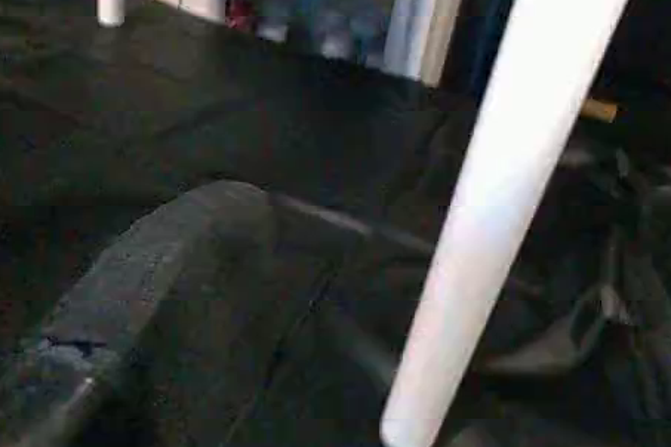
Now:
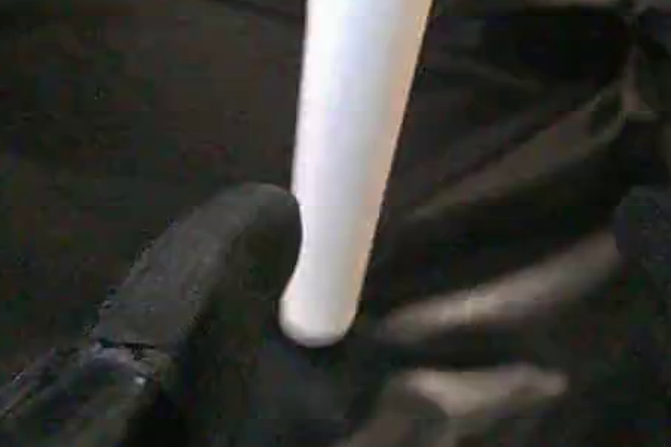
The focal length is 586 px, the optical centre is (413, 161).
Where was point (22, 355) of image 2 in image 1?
out of view
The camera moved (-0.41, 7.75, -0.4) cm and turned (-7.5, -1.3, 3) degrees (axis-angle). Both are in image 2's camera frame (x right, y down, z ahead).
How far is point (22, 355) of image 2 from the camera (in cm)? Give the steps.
In image 1: out of view, so can't triangulate
Depth ≈ 17.3 cm
